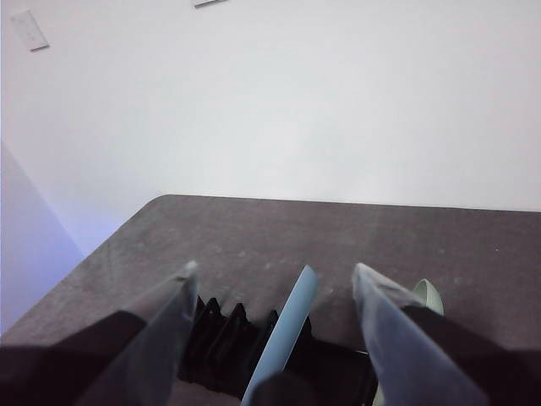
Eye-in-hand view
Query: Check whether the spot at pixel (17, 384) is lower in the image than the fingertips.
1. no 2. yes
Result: 2
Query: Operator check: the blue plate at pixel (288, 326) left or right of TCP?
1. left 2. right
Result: 2
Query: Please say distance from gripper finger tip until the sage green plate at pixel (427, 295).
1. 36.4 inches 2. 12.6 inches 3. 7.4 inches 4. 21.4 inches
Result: 2
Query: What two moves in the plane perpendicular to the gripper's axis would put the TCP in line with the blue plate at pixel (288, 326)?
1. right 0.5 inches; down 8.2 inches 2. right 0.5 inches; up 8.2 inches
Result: 1
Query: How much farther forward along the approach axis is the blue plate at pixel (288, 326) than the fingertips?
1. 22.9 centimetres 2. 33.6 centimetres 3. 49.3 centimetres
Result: 1
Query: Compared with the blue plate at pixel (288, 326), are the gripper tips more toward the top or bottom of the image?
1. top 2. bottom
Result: 1
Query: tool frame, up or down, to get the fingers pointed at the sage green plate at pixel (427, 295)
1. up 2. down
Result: 2
